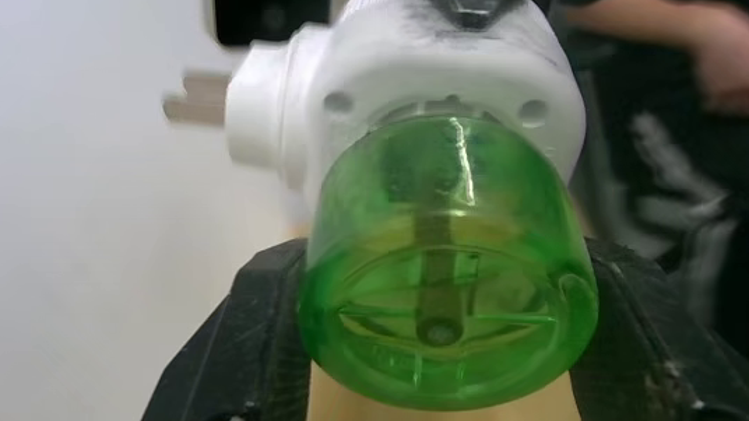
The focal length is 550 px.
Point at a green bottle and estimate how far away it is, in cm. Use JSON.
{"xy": [449, 288], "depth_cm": 7.2}
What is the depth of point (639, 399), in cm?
6.6
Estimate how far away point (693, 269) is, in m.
0.899
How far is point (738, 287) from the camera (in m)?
0.881
